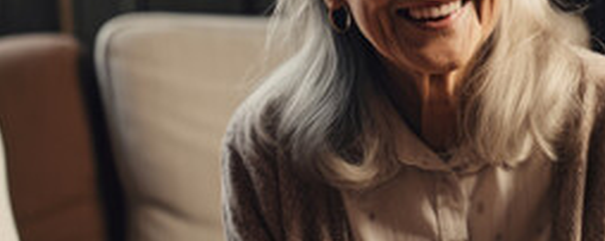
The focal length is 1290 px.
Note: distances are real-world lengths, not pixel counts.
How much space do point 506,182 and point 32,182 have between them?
104cm

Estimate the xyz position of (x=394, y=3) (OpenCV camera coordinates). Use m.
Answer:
(0.10, -0.13, 1.43)

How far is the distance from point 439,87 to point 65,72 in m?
1.01

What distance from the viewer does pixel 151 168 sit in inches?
90.2

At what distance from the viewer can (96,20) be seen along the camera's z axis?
269cm

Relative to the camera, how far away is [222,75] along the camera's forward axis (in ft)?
7.52

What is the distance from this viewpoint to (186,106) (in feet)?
7.55

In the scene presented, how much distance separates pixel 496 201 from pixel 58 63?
109 cm

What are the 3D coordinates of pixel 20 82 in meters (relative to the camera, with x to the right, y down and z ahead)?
(-0.48, -0.07, 2.29)

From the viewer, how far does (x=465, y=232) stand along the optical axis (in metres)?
1.50

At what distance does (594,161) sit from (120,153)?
1.10 meters

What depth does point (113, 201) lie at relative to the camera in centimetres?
239

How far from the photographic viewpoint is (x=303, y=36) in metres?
1.64

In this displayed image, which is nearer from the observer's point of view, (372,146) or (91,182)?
(372,146)

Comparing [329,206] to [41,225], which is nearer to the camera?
[329,206]

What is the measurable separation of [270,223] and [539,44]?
38cm

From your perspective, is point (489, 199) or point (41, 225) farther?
point (41, 225)

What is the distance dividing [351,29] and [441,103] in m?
0.15

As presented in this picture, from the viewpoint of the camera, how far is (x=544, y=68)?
4.93 feet

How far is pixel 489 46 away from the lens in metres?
1.52

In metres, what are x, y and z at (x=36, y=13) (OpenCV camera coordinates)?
(-0.54, -0.22, 2.70)
